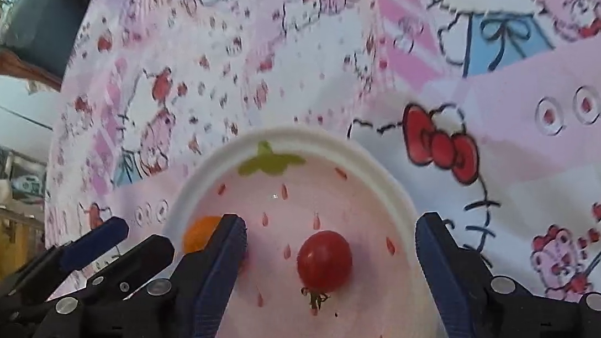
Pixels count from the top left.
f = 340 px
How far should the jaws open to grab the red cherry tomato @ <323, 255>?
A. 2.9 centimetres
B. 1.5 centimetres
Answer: A. 2.9 centimetres
